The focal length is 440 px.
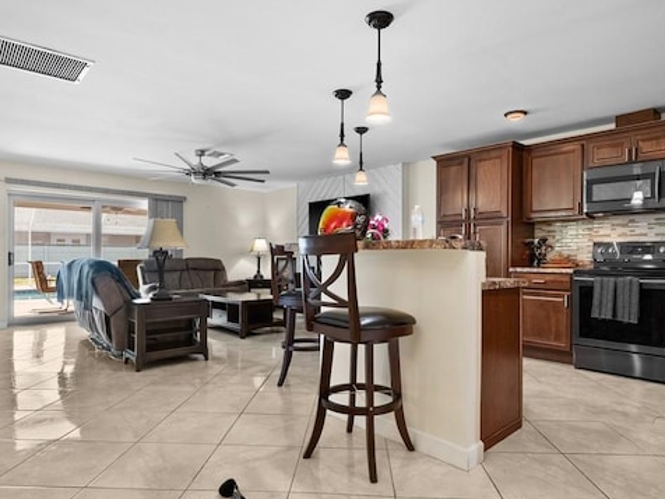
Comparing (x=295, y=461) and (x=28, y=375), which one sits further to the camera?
(x=28, y=375)

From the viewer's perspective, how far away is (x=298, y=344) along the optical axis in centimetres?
421

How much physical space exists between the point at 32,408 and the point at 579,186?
477 cm

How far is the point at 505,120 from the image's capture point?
4330mm

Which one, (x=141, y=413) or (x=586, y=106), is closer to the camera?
(x=141, y=413)

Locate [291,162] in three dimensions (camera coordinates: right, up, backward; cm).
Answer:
(-58, 123, -630)

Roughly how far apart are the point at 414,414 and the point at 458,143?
3.78 m

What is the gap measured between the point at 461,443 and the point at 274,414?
46.0 inches

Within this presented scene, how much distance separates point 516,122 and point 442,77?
4.84 feet

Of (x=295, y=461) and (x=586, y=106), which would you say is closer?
(x=295, y=461)

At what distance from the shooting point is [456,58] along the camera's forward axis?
9.69ft

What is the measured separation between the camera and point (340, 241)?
191 cm

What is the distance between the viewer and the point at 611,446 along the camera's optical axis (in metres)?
2.24

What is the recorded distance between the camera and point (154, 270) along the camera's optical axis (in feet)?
21.7

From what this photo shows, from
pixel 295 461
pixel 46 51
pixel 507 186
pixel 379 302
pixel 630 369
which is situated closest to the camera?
pixel 295 461

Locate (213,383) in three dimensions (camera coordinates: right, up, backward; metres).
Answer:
(-0.91, -1.02, -3.33)

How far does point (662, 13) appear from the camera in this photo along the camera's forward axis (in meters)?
2.40

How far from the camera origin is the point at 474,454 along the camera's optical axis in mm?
2010

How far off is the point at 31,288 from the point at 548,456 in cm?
702

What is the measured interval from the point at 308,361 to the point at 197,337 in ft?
3.70

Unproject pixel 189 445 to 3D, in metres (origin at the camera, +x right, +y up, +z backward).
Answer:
(-0.73, -1.00, -2.23)

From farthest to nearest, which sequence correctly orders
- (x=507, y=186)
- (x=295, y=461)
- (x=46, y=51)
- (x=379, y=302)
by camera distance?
1. (x=507, y=186)
2. (x=46, y=51)
3. (x=379, y=302)
4. (x=295, y=461)

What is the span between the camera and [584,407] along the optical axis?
2862mm
